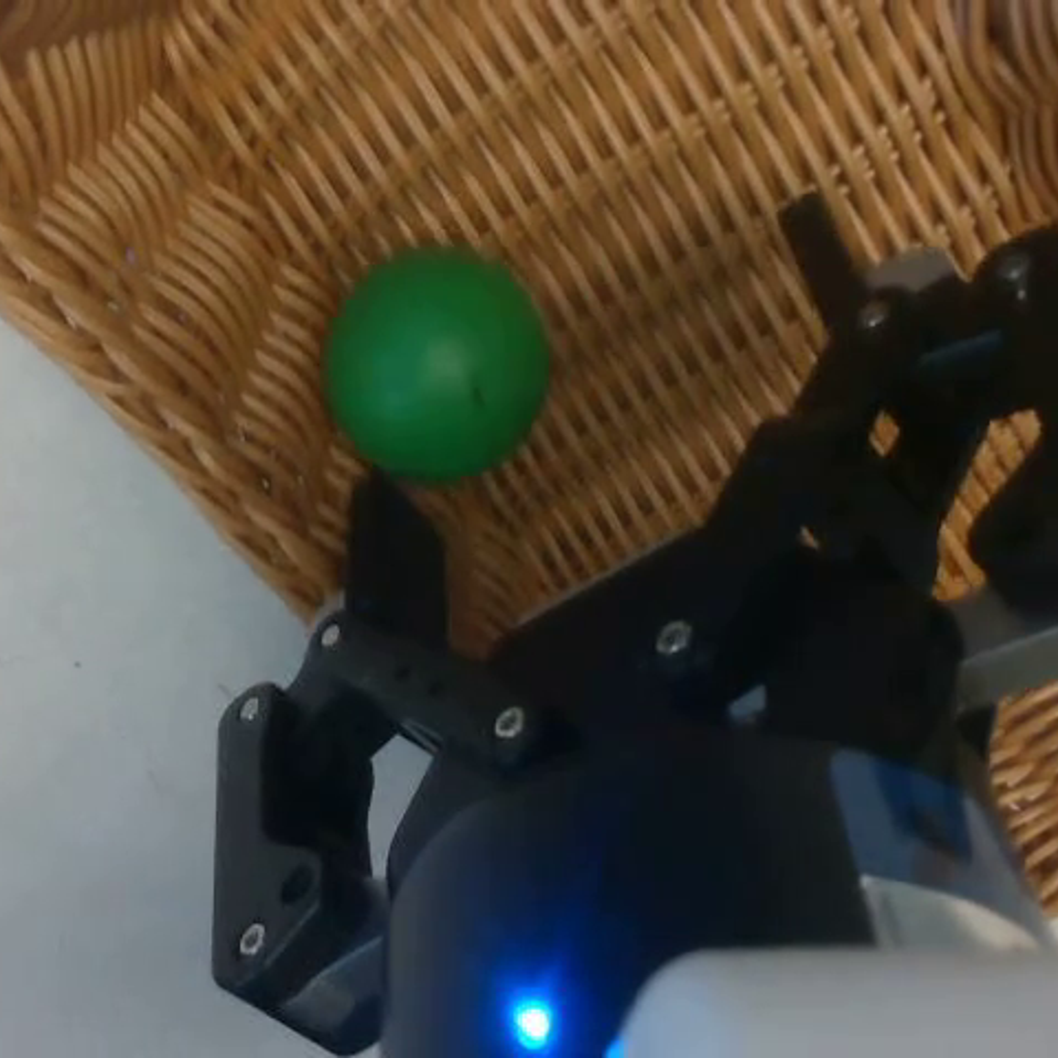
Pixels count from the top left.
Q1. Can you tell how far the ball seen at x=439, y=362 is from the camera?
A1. 25.1 cm.

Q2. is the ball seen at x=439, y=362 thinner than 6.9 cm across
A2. yep

